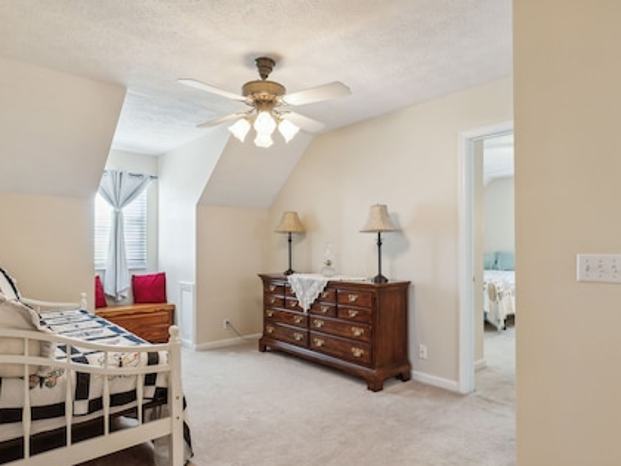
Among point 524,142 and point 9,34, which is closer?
point 524,142

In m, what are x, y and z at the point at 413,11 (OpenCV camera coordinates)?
(0.53, -1.13, 2.18)

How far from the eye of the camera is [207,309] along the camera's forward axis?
4728 mm

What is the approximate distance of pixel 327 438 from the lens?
2.45 meters

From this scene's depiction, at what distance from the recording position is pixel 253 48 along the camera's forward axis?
258 centimetres

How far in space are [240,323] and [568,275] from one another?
3.93 metres

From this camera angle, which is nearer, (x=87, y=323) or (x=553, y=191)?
(x=553, y=191)

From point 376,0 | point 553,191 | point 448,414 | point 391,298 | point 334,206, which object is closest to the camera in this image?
point 553,191

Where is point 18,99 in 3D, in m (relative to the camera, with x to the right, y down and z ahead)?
(-2.06, -0.93, 2.97)

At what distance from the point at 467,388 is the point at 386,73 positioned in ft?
8.11

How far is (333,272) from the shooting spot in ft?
14.0

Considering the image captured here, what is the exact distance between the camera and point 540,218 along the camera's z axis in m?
1.80

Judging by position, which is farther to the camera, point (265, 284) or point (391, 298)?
point (265, 284)

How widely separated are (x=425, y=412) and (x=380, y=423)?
1.30 feet

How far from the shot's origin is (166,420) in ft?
6.68

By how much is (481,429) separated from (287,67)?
8.85 feet

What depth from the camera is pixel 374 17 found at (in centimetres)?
224

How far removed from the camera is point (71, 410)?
176cm

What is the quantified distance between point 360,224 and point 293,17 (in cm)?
224

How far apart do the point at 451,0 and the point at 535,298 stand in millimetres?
1488

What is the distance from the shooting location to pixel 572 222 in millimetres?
1712

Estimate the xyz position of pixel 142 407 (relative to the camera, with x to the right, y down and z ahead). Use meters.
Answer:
(-0.84, 0.88, 2.03)

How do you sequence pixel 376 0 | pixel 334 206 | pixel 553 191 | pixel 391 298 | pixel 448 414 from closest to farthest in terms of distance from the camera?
pixel 553 191 < pixel 376 0 < pixel 448 414 < pixel 391 298 < pixel 334 206
